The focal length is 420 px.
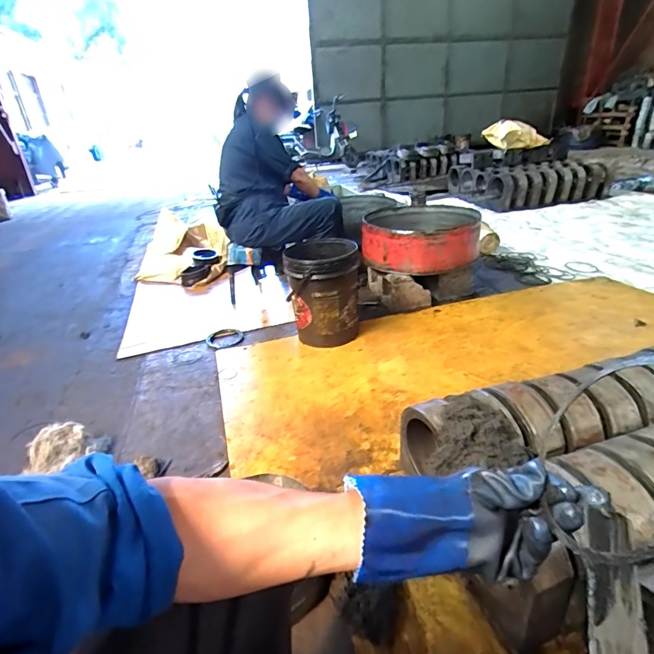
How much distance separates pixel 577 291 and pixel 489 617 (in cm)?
183.6

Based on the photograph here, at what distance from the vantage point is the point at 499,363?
1.574 m

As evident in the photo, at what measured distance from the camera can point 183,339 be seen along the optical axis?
2.290 m

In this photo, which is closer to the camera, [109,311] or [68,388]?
[68,388]

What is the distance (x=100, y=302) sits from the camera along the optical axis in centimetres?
258.6

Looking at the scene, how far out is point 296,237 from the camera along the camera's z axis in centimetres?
218.9

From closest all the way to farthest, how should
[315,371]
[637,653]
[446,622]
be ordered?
1. [637,653]
2. [446,622]
3. [315,371]

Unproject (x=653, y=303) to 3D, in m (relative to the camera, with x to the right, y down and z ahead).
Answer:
(1.504, -0.109, 1.920)

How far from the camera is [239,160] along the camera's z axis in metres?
2.046

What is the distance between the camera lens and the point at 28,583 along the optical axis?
256 millimetres

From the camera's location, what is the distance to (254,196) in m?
2.107

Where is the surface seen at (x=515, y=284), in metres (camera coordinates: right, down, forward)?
(1.060, -0.241, 2.350)

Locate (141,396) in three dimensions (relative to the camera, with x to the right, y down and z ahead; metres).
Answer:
(-0.703, 0.265, 1.580)

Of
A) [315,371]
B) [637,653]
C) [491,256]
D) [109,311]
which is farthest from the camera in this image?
[491,256]

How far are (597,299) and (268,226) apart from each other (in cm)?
163.9

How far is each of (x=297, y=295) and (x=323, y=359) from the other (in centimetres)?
28.2

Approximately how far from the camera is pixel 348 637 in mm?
768

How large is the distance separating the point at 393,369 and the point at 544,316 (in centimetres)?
81.1

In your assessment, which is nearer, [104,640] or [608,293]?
[104,640]

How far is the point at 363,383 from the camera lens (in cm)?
153.1

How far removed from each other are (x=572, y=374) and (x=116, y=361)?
1.742 metres

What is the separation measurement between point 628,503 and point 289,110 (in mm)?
1995

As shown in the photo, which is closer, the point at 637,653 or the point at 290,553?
the point at 637,653
